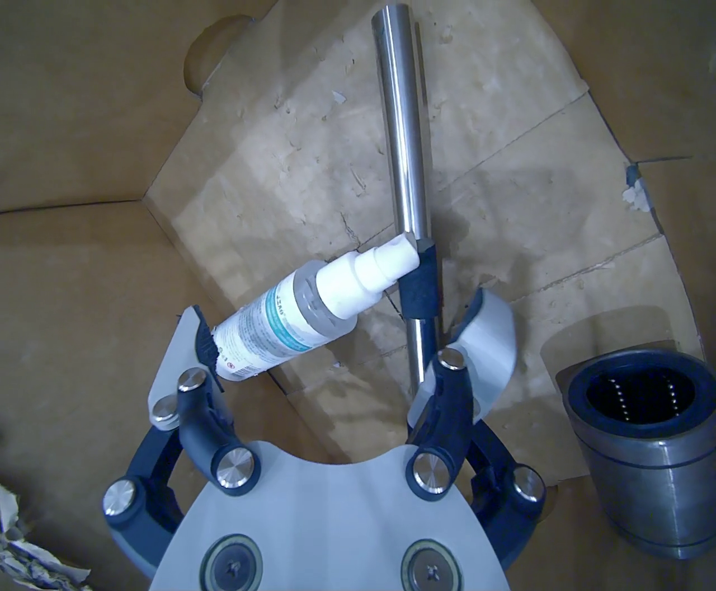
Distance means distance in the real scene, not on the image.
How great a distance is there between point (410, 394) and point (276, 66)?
185 mm

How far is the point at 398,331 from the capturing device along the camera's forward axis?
5.78 inches

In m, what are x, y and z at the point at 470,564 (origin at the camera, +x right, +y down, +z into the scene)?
(0.024, 0.050, 0.044)

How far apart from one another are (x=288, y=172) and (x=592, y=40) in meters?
0.127

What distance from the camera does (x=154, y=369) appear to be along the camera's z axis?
139mm

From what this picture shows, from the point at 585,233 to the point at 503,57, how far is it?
76 millimetres

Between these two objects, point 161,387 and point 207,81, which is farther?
point 207,81

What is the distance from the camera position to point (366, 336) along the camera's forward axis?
155 millimetres

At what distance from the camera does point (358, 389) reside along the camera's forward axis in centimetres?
17.0

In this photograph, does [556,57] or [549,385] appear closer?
[556,57]

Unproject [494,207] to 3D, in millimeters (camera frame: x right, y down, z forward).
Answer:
(66, -35, 111)

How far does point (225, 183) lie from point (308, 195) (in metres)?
0.052

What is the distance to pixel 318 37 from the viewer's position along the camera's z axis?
4.33 inches

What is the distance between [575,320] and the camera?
0.114 metres

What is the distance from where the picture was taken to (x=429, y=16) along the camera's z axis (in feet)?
0.310

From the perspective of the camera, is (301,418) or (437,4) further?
(301,418)

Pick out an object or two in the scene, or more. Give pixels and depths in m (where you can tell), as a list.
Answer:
- spray bottle (290,328)
- dark sleeve (420,281): 0.116 m
- metal cylindrical bearing (638,448)
- steel rod (399,129): 0.102 m

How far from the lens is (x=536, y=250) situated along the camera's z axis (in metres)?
0.111
